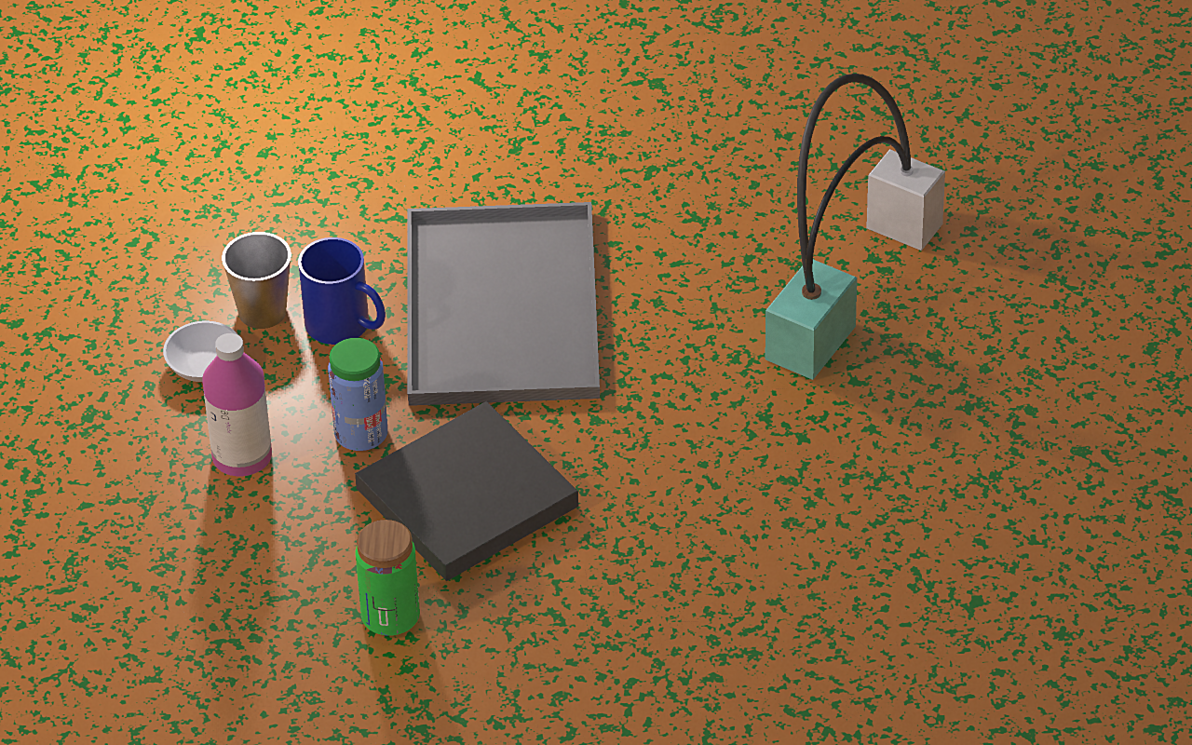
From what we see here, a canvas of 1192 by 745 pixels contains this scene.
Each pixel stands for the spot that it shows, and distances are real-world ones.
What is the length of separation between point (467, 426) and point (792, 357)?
38.2cm

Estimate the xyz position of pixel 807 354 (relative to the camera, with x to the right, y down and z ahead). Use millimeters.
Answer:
(240, -21, 4971)

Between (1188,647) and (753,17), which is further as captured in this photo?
(753,17)

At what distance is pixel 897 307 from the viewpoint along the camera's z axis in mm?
5075

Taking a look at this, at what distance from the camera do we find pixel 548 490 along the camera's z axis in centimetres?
485.3

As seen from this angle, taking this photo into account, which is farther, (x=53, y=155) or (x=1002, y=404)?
(x=53, y=155)

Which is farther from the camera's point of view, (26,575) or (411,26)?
(411,26)

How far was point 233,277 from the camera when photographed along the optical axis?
5.011 meters

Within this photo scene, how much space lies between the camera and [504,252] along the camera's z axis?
514.7 cm

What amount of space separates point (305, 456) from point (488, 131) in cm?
56.5

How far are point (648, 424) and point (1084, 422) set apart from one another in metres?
0.491

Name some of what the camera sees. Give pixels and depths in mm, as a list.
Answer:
- tray (501,304): 5089 mm
- jar (358,394): 4863 mm

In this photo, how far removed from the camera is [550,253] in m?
5.145

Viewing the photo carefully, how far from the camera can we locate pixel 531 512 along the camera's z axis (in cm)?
483.0

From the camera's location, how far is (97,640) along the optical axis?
475.1cm

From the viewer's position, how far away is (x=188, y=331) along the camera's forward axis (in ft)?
16.540

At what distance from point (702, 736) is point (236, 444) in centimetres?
64.1

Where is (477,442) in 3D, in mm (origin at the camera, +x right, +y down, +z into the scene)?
(-133, 79, 4905)
